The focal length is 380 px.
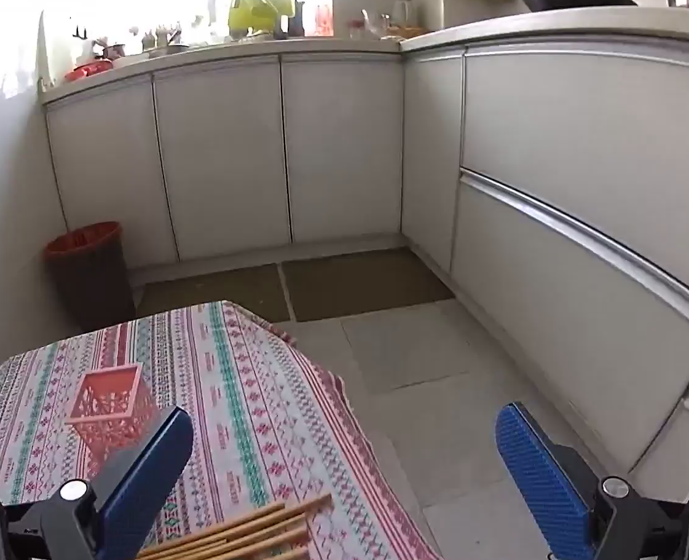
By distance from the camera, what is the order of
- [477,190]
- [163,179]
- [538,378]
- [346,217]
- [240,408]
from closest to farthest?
[240,408] < [538,378] < [477,190] < [163,179] < [346,217]

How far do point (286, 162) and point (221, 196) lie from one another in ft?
0.800

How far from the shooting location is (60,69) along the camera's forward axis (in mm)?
808

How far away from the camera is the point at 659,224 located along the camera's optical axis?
1.421ft

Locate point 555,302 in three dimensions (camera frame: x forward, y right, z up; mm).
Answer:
(720, 451, -41)

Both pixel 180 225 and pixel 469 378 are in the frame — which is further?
pixel 180 225

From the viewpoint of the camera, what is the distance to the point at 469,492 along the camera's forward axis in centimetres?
54.4

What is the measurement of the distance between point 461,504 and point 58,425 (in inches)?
24.27

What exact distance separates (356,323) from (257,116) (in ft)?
2.319

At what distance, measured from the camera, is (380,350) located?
0.864 m

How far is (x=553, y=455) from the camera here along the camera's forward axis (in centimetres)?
7.6

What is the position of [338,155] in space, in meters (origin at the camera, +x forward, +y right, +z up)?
(1.215, -0.018, 0.415)

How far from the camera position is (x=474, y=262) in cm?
102.0

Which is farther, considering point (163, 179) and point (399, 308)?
point (163, 179)

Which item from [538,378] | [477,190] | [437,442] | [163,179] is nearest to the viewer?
[437,442]

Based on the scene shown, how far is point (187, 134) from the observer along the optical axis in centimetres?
106.7

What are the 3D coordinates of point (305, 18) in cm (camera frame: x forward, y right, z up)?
(101.2, -12.4, 84.9)

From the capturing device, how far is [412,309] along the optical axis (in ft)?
3.271

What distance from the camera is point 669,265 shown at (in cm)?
42.2

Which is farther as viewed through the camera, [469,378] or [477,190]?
[477,190]

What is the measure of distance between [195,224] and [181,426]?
125.3cm

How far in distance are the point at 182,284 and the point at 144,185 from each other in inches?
14.24

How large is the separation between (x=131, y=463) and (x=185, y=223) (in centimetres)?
127.1
